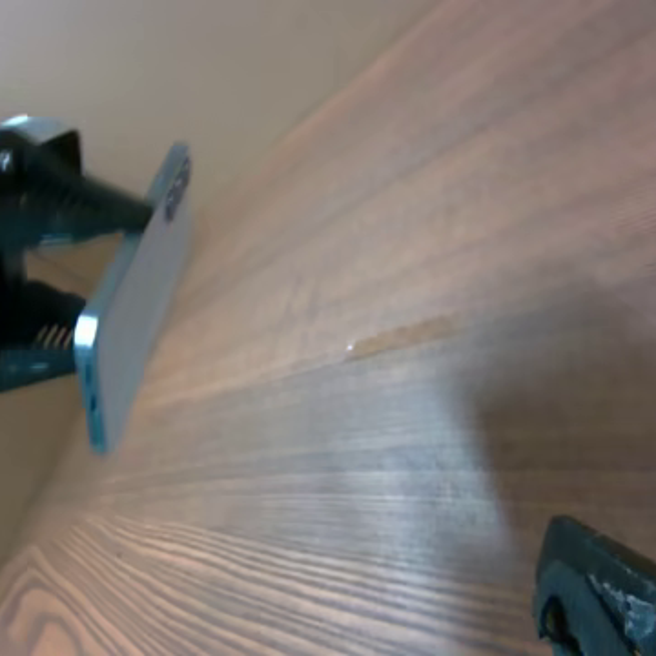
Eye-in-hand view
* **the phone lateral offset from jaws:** Left by 47 mm
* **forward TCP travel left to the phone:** 116 mm
